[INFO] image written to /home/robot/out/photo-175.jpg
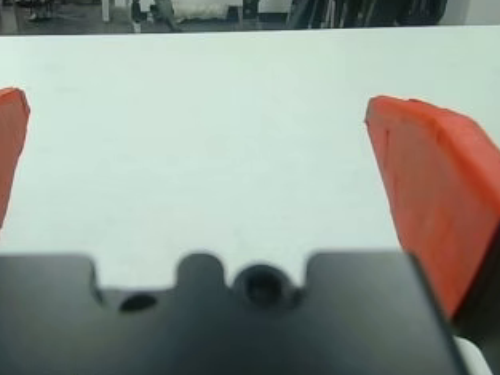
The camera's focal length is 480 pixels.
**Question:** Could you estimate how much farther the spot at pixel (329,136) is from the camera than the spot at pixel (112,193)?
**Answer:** 4.0 in

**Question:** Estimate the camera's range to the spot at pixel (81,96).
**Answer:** 18.4 in

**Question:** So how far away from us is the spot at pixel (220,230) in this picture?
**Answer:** 11.5 in

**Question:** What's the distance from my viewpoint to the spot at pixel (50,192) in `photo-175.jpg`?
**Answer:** 12.3 in

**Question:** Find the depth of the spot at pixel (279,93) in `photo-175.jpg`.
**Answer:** 19.8 in

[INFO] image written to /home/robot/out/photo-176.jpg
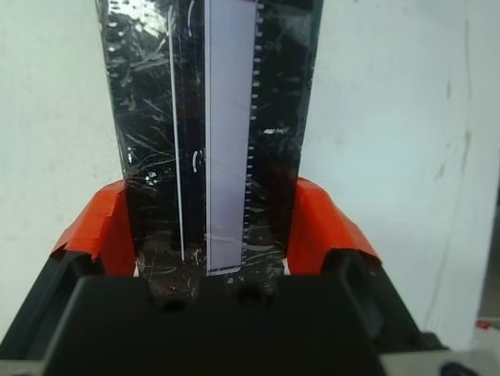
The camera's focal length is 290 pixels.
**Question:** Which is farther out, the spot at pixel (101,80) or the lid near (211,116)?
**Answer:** the spot at pixel (101,80)

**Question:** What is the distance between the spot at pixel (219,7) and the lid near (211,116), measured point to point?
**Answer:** 1.1 in

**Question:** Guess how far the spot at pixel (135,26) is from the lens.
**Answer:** 3.1 in

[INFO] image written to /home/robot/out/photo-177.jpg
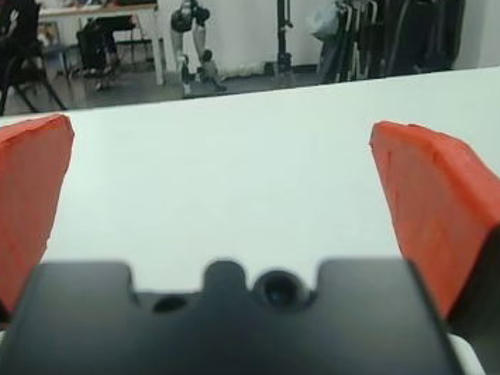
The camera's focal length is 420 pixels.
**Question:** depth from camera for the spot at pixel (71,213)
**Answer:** 15.3 in

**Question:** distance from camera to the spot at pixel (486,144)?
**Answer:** 19.2 in

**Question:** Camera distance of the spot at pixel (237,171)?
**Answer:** 18.1 in

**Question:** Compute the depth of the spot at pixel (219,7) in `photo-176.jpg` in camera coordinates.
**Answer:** 3.2 in

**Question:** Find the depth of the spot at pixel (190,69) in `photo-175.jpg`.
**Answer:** 22.0 in

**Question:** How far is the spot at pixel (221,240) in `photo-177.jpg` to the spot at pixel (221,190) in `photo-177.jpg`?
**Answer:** 3.5 in

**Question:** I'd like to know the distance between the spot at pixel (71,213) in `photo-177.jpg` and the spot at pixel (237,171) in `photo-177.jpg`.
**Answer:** 6.9 in

